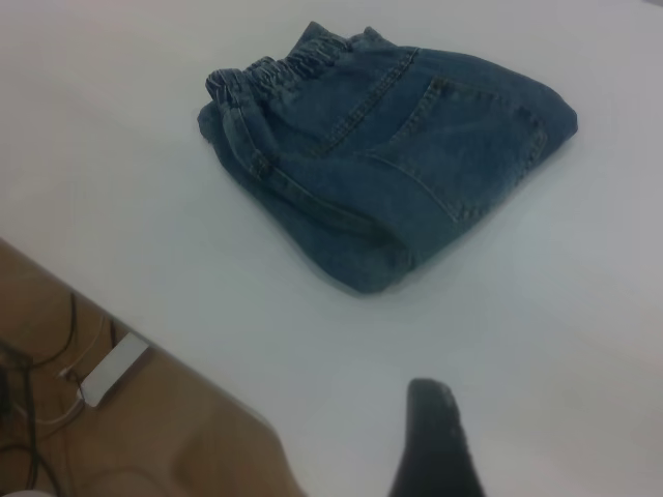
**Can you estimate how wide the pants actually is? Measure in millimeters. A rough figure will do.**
It's about 220 mm across.

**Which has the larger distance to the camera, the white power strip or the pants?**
The white power strip sits farther back.

